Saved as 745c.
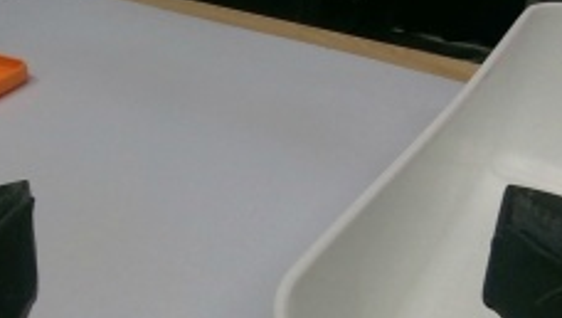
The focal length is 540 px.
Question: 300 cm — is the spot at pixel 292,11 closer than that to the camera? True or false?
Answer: true

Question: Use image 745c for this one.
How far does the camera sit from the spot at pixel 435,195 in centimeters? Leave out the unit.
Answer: 22.0

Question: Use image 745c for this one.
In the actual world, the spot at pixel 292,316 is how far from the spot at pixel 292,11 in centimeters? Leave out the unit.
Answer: 160.6

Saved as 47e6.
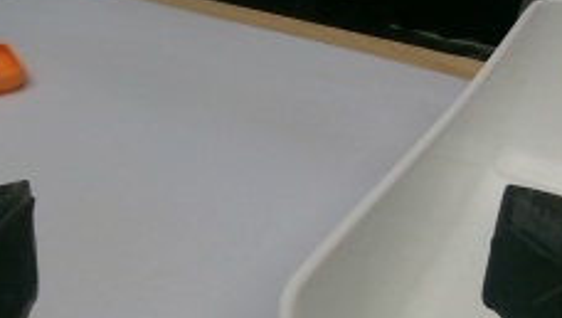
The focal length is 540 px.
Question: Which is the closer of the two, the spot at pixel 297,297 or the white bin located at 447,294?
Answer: spot at pixel 297,297

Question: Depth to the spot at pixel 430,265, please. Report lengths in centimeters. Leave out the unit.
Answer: 25.8

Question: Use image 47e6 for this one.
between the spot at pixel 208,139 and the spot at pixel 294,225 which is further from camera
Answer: spot at pixel 208,139

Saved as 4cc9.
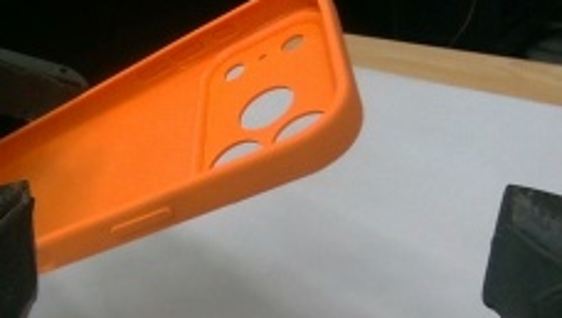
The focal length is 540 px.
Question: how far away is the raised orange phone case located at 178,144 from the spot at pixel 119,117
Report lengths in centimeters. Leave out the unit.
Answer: 3.8

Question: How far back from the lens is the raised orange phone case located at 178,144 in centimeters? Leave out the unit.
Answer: 16.0

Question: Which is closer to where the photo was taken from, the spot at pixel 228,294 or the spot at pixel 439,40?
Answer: spot at pixel 228,294

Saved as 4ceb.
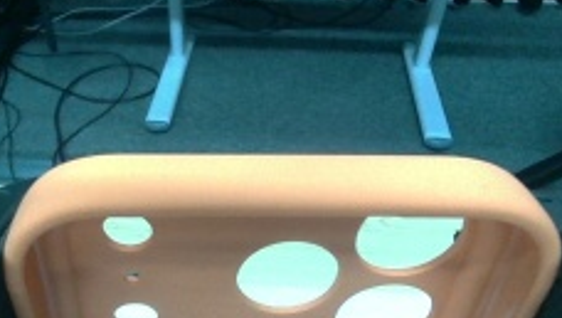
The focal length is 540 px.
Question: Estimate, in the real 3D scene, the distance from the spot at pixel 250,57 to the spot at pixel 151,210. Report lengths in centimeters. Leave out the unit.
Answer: 172.0

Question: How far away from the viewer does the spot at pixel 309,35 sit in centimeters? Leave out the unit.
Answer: 188.0

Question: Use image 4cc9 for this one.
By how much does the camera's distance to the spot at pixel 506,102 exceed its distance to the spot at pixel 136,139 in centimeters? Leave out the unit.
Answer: 24.2

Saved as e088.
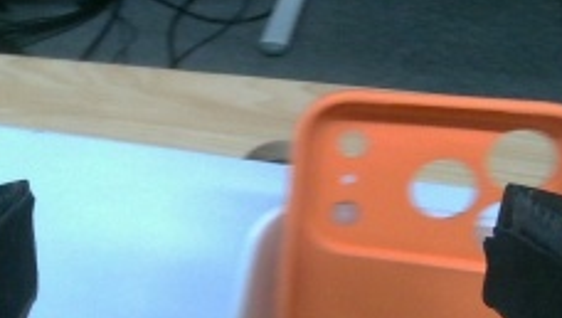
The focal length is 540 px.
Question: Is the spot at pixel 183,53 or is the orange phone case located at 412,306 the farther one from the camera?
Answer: spot at pixel 183,53

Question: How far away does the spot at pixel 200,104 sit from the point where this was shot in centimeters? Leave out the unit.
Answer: 36.7

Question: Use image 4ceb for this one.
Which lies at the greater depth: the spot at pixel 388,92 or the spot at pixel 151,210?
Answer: spot at pixel 388,92

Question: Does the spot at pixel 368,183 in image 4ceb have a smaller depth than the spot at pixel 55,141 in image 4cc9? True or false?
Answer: true

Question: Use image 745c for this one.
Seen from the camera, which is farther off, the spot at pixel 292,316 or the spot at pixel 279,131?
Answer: spot at pixel 279,131

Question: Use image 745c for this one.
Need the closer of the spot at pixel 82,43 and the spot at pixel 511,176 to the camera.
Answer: spot at pixel 511,176

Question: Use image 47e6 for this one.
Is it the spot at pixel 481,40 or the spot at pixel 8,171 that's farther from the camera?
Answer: spot at pixel 481,40

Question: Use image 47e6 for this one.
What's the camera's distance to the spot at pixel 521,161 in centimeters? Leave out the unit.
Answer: 33.3

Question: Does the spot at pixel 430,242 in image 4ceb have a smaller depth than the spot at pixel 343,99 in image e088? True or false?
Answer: false

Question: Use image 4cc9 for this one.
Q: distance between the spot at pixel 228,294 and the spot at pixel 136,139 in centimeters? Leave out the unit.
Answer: 15.1

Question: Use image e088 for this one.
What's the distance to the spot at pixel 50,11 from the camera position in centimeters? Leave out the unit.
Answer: 150.9

